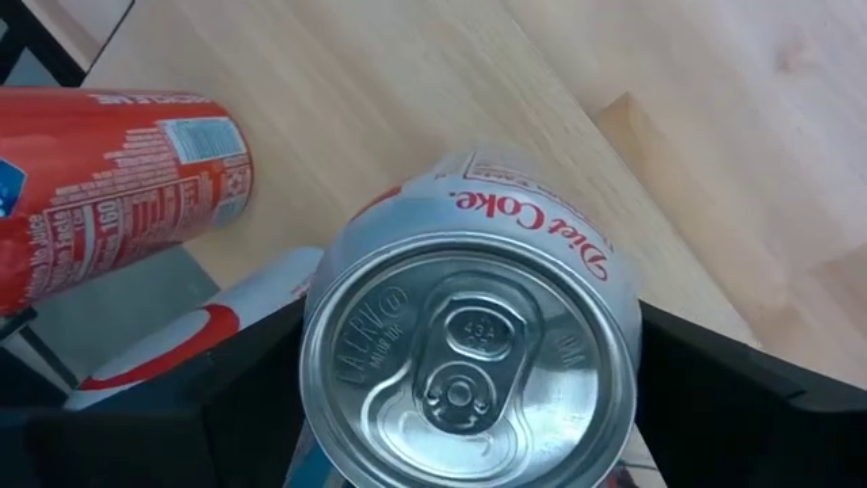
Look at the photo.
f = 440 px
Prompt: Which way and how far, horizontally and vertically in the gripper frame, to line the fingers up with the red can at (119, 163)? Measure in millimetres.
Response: Left by 109mm / up by 31mm

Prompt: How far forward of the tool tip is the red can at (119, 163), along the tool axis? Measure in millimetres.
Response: About 44mm

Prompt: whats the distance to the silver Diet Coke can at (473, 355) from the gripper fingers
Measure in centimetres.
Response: About 3.2cm

